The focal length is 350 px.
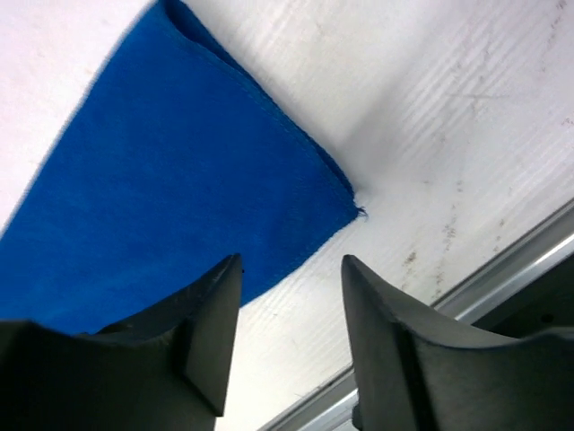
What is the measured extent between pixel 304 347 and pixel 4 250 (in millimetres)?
225

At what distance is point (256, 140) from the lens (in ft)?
0.593

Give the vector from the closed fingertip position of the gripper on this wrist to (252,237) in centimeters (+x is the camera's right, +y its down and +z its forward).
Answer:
(-2.3, -0.8, 5.8)

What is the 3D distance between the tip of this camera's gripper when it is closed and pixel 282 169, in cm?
5.8

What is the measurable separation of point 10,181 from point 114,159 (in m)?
0.087

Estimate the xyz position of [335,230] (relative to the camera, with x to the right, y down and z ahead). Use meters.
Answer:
(0.023, 0.005, 0.196)

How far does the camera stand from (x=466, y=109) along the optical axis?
6.27 inches

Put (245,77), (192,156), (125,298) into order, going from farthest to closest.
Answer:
(125,298) > (192,156) > (245,77)

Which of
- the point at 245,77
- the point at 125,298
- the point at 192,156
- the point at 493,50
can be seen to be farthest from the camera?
the point at 125,298

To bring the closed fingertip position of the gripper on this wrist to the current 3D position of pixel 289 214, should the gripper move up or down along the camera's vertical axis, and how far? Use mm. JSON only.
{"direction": "up", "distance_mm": 22}

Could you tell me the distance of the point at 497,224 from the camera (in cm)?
18.0

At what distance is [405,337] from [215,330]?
5.4 cm

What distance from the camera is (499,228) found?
18.1 centimetres

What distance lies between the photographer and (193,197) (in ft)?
0.664

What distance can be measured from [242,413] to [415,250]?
0.203m

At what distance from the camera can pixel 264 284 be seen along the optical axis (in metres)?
0.222

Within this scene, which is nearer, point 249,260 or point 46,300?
point 249,260

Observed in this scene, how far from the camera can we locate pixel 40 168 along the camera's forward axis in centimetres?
21.6

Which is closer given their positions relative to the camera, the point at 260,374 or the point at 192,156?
the point at 192,156

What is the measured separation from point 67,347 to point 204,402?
0.056 metres

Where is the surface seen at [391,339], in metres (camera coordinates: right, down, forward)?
(0.020, 0.025, 0.073)

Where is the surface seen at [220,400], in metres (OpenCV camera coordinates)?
(-0.022, 0.054, 0.105)

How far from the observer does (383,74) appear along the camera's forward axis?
15.9cm

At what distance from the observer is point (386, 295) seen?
9.7 centimetres

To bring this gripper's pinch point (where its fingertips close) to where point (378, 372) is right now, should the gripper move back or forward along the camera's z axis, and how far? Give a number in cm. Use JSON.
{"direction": "back", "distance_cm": 6.4}

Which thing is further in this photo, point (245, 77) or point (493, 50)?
point (245, 77)
